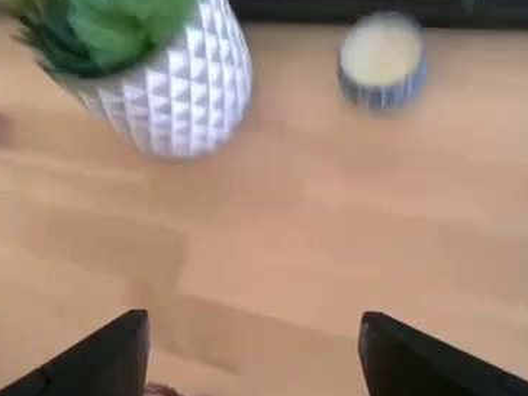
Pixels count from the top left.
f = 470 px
Moving the blue-patterned holder at (373, 96) away from the photo's centre by pushing: which side is the pusher on, right or left?
1) right 2) left
2)
Does moving the blue-and-white patterned round candle holder at (380, 60) to the image centre require increasing its x-coordinate?
1) yes 2) no
2)
Pushing the blue-patterned holder at (373, 96) from its left side in the image, would it travel toward the edge or the middle of the photo?
1) the edge 2) the middle
1)
